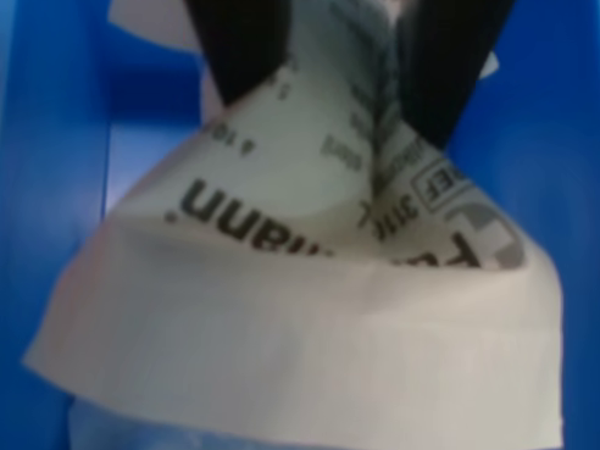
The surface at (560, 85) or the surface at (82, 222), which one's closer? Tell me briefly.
The surface at (560, 85).
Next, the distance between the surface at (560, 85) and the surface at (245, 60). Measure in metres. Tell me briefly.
About 0.113 m apart.
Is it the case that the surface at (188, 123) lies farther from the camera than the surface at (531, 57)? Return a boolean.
True
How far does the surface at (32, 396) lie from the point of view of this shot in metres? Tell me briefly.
It's about 0.178 m away.
